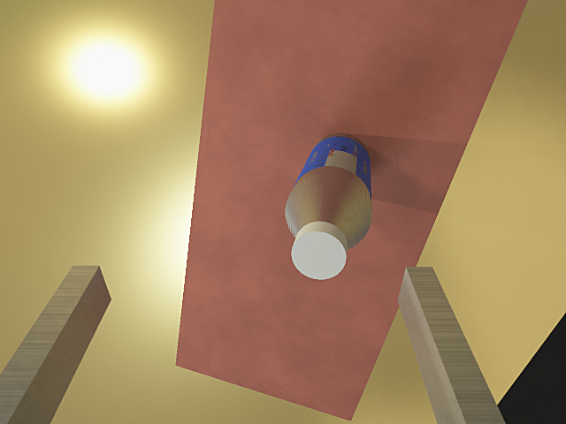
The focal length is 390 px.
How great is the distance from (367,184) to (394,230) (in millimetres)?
134

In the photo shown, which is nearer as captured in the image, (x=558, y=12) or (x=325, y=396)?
(x=558, y=12)

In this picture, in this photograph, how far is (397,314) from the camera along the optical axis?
430 millimetres

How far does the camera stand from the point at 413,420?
0.488 m

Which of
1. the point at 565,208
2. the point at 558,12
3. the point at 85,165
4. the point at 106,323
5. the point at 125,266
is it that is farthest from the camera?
the point at 106,323

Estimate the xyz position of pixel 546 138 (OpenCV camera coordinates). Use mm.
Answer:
(226, -63, 331)

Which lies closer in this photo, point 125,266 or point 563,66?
point 563,66

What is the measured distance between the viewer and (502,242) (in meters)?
0.374

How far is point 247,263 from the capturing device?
442mm

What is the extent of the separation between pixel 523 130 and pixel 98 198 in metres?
0.440

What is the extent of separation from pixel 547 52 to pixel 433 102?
0.295 ft

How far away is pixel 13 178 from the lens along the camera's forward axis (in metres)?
0.460

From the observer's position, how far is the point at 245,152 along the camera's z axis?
1.276 feet

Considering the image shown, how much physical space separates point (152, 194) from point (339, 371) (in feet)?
1.017

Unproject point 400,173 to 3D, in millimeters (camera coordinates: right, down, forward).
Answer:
(111, -37, 367)

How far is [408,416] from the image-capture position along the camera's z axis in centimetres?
48.7

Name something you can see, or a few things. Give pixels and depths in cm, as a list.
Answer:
- bottle (330, 205): 23.1 cm

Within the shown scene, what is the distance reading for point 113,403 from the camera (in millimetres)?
593
